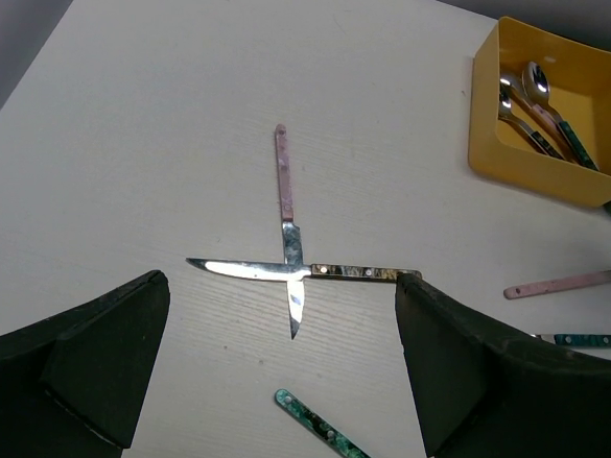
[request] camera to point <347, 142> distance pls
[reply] 47.8 centimetres.
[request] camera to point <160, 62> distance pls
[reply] 47.6 centimetres.
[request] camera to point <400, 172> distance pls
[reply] 47.5 centimetres.
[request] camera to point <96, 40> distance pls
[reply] 47.3 centimetres.
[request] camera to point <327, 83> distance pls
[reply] 50.9 centimetres.
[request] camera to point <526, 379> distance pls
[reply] 6.5 centimetres.
